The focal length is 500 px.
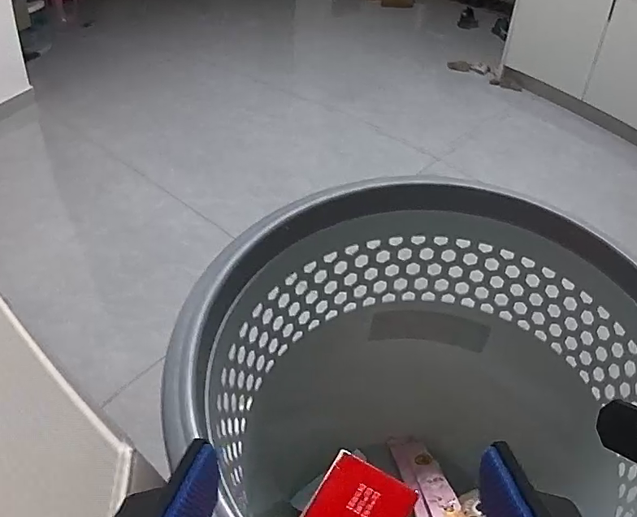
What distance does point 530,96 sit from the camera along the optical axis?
2.184 metres

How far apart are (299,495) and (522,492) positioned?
1.075 ft

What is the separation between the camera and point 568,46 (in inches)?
76.35

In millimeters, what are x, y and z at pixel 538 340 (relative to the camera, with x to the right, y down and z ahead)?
(149, 53, 312)

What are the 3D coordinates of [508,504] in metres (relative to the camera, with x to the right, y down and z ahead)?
(0.039, 0.051, 0.089)

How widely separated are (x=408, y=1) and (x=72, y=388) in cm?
368.7

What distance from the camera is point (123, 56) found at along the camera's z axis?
239.3 centimetres

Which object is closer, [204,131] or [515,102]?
[204,131]

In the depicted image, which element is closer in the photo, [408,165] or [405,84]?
[408,165]

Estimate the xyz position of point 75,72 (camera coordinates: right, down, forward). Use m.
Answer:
(-1.268, -1.004, 2.274)

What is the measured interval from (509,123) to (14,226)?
6.207ft

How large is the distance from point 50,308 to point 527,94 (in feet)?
7.203

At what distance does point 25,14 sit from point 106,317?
9.388ft

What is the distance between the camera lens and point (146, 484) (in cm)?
14.1

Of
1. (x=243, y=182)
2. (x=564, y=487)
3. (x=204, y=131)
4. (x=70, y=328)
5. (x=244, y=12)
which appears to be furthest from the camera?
(x=244, y=12)

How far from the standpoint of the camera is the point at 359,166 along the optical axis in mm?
1617

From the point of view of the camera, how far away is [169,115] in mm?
1859

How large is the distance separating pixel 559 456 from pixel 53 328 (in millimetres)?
1152

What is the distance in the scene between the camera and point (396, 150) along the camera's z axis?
1.706 meters

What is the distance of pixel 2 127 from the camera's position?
1.878 m

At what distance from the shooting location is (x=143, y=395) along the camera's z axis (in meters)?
0.983

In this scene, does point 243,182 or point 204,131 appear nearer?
point 243,182

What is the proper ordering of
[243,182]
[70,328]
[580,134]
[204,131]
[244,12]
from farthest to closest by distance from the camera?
[244,12]
[580,134]
[204,131]
[243,182]
[70,328]
